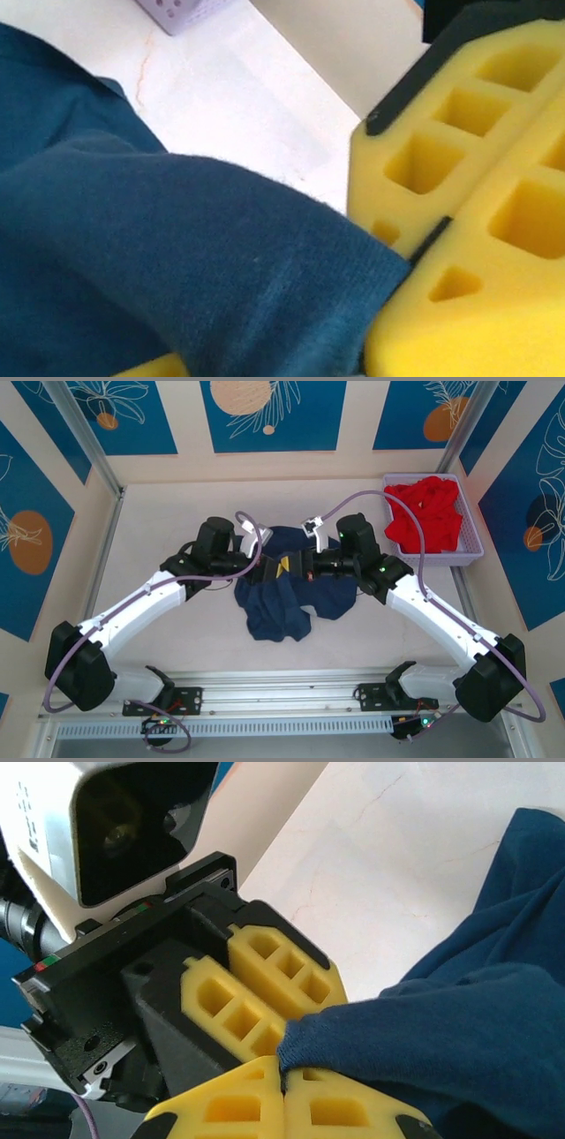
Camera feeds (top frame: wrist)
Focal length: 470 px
[INFO] horizontal and vertical fingertip correction for the t-shirt at (x=133, y=257): left 1.6cm, then up 2.9cm
[INFO] the t-shirt at (x=133, y=257) depth value: 7.8cm
